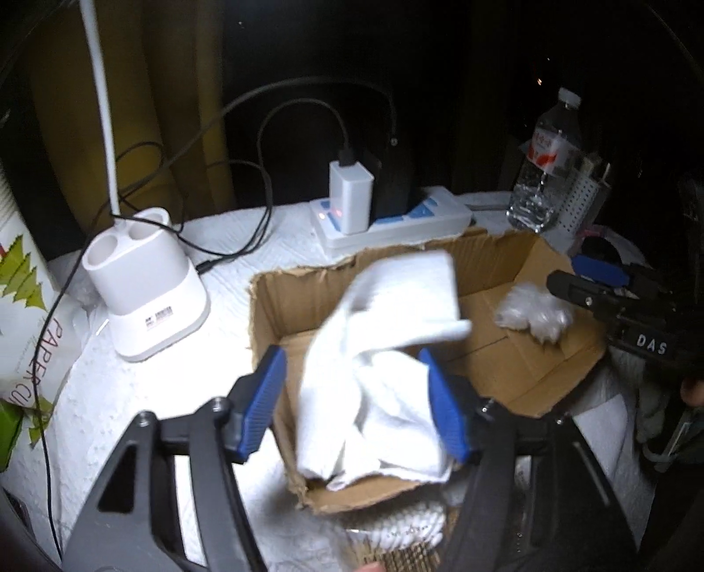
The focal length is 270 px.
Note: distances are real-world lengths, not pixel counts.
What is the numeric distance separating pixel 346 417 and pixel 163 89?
1.330 ft

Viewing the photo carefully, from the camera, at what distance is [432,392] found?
0.099 m

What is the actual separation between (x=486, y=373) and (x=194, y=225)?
0.331 metres

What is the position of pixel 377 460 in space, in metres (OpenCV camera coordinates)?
(0.012, 0.078, 0.101)

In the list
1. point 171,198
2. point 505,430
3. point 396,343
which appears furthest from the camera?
point 171,198

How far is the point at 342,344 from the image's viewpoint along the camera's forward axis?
135 mm

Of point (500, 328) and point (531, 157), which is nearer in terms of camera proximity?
point (500, 328)

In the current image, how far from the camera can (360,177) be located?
21.9 centimetres

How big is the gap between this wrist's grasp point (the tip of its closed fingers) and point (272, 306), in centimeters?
6.4

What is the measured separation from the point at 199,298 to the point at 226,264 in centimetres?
5.3

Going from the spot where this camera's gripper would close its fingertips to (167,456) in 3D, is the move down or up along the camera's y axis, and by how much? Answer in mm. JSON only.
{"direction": "down", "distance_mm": 21}

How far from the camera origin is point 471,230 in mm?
191

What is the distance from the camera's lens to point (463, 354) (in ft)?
0.656

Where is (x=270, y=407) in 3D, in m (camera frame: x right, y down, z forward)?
(-0.030, 0.046, 0.090)

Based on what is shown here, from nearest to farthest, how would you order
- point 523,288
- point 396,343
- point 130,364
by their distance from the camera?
point 396,343 < point 130,364 < point 523,288

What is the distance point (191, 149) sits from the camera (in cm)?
31.2

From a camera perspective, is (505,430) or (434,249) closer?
(505,430)

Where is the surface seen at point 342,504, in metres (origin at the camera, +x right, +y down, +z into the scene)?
(-0.003, 0.085, 0.078)

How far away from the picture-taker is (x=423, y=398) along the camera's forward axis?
0.106 metres

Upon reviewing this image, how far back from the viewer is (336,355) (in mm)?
133

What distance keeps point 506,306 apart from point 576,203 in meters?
0.298

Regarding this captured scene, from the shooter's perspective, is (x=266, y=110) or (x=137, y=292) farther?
(x=266, y=110)

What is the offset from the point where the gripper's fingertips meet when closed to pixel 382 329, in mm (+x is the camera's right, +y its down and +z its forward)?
(16, -11, 5)

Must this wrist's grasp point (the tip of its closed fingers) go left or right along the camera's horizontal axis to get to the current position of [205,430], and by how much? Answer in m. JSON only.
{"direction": "left", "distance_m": 0.041}

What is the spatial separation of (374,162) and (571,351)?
10.40 inches

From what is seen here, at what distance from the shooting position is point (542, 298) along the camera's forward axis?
195 mm

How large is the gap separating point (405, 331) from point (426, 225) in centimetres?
18.2
